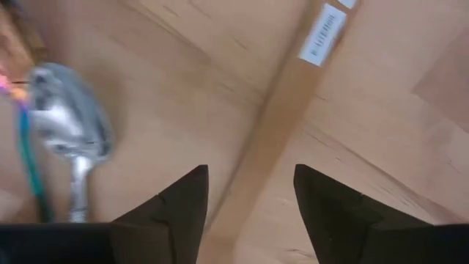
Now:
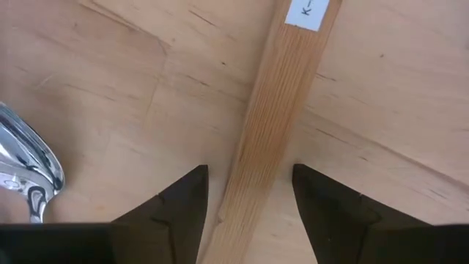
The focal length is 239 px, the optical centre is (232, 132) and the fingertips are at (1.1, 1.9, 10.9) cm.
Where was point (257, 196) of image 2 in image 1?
[259, 180]
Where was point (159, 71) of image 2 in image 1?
[199, 76]
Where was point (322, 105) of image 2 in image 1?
[315, 117]
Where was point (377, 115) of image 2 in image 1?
[351, 128]
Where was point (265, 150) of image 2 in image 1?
[271, 145]
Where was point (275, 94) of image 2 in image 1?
[285, 106]
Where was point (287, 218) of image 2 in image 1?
[281, 199]
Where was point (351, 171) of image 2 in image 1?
[329, 168]
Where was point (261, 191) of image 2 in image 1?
[263, 177]
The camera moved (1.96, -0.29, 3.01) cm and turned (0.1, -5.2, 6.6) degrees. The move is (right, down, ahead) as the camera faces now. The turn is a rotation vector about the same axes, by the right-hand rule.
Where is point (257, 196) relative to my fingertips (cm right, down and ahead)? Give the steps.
In image 1: (259, 180)
Lens distortion: small
With the camera's turn undone = (259, 180) rotated by (-0.1, 5.2, -6.6) degrees = (287, 176)
Parallax in x = 287 - 257 = 30 px
Pixels from centre = 287 - 232 = 55 px
Depth = (focal length × move right - pixels from centre × move ahead) / parallax = (239 × 1.96 - 55 × 3.01) / 30 = (468.44 - 165.55) / 30 = 302.89 / 30 = 10.1 cm
Right of the camera = (x - centre x) × depth / focal length = (257 - 232) × 10.1 / 239 = 1.1 cm
Down from the camera = (y - centre y) × depth / focal length = (196 - 132) × 10.1 / 239 = 2.7 cm
Offset = (right, down, depth) - fingertips = (1.1, 2.7, 10.1) - (1.1, 1.9, 10.9) = (0.0, 0.8, -0.8) cm
Between the fingers? yes
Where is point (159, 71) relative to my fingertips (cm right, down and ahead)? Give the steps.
In image 1: (199, 76)
Lens distortion: small
With the camera's turn undone = (199, 76) rotated by (-0.1, 5.2, -6.6) degrees = (215, 80)
Parallax in x = 215 - 159 = 56 px
Pixels from centre = 215 - 232 = -17 px
Depth = (focal length × move right - pixels from centre × move ahead) / parallax = (239 × 1.96 - (-17) × 3.01) / 56 = (468.44 - (-51.17)) / 56 = 519.61 / 56 = 9.3 cm
Right of the camera = (x - centre x) × depth / focal length = (159 - 232) × 9.3 / 239 = -2.8 cm
Down from the camera = (y - centre y) × depth / focal length = (71 - 132) × 9.3 / 239 = -2.4 cm
Offset = (right, down, depth) - fingertips = (-2.8, -2.4, 9.3) - (1.1, 1.9, 10.9) = (-3.9, -4.3, -1.6) cm
Between the fingers? no
